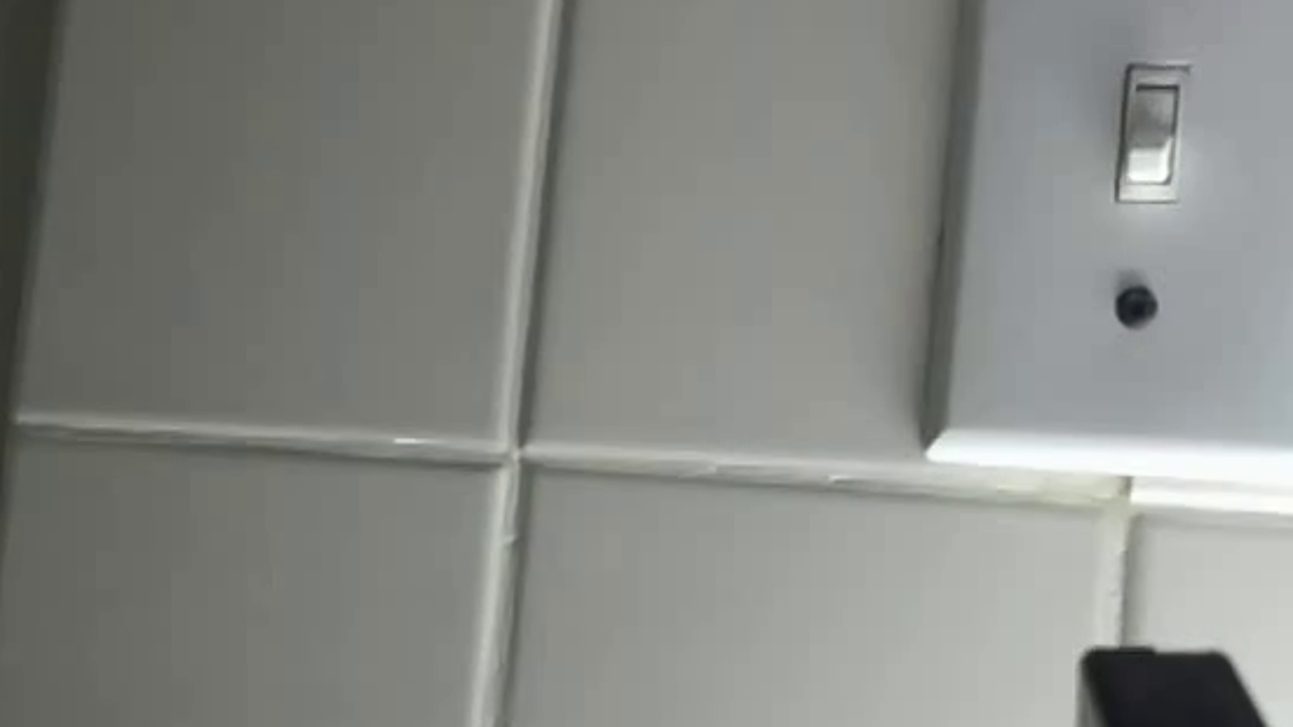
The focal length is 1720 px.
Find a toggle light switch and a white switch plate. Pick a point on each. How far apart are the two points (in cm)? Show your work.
Toggle light switch: pixel (1155, 78), depth ≈ 28.9 cm
White switch plate: pixel (1176, 383), depth ≈ 28.3 cm
Difference in the image plane ≈ 5.2 cm
Depth difference = 28.9 - 28.3 = 0.6 cm
Total distance = sqrt(difference in the image plane^2 + depth difference^2) = sqrt(5.2^2 + 0.6^2) = 5.2 cm
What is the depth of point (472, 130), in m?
0.320
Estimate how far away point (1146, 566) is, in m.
0.287
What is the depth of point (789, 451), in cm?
30.2
